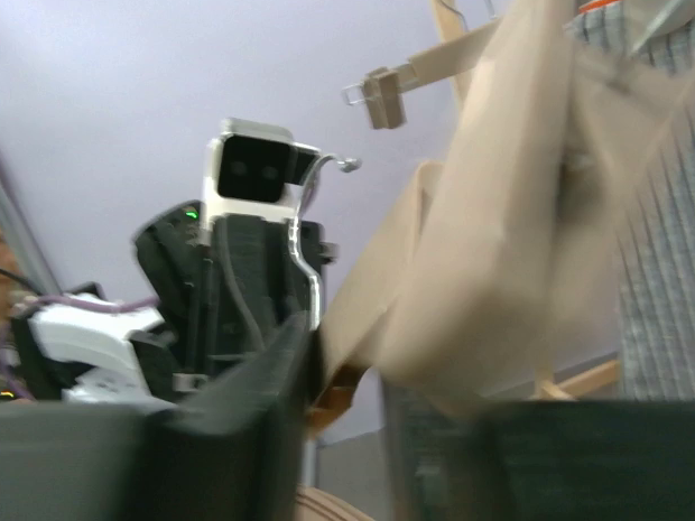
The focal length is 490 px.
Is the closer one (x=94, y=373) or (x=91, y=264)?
(x=94, y=373)

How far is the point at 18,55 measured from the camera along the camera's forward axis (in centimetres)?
68.5

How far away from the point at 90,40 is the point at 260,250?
0.61 m

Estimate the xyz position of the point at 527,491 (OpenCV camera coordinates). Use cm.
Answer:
(1.3, 1.7, 3.4)

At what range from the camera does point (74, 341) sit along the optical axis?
1.562ft

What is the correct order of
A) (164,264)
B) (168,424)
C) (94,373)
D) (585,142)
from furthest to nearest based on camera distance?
(94,373), (164,264), (585,142), (168,424)

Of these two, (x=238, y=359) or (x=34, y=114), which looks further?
(x=34, y=114)

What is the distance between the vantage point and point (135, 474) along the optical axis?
0.04 metres

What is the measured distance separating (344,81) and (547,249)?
690 millimetres

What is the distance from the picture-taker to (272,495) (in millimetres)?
75

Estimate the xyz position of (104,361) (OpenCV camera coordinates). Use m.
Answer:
(-0.228, 0.095, 0.454)

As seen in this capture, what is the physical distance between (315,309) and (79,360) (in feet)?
1.19

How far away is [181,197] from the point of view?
0.73 m

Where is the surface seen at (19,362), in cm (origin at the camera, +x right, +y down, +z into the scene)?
(-35.1, 10.9, 51.7)

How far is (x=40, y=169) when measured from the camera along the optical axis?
71.5 centimetres

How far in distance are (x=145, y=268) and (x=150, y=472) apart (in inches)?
13.51

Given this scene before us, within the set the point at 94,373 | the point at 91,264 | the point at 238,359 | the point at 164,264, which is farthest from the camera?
the point at 91,264

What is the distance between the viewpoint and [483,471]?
44 millimetres

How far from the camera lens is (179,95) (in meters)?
0.70

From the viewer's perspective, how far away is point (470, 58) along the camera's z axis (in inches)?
19.14

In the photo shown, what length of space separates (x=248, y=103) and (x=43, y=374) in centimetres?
43.6

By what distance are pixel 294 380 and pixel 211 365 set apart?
16.2 cm

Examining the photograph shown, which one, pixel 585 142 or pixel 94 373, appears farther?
pixel 94 373
